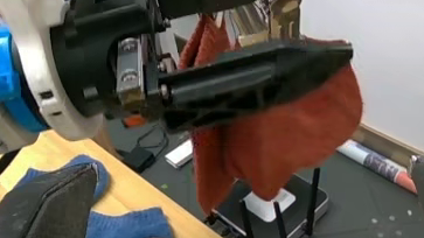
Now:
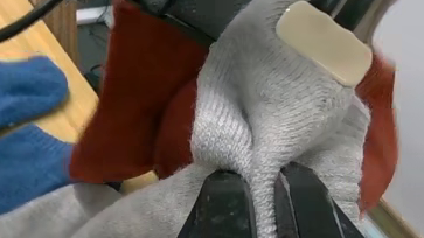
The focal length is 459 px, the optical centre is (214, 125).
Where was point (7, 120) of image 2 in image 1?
hidden
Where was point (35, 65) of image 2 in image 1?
[77, 164]
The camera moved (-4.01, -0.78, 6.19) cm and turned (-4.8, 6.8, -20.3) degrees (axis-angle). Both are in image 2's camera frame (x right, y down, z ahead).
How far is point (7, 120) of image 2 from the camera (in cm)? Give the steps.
Same point in image 1: hidden, so can't triangulate
Depth by eye ≈ 33.7 cm
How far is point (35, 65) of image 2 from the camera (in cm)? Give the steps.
Same point in image 1: (77, 164)
Lens distortion: small
Corrected for the turn = (77, 164) rotated by (4.8, -6.8, 20.3) degrees = (18, 65)
Disparity in x = 18 − 35 = -17 px
Pixels from centre = 18 − 214 = -196 px
Depth = (focal length × move right − pixels from centre × move ahead) ÷ disparity = (459 × (-4.01) − (-196) × 6.19) ÷ (-17) = (-1840.59 − (-1213.24)) ÷ (-17) = -627.35 ÷ (-17) = 36.9 cm
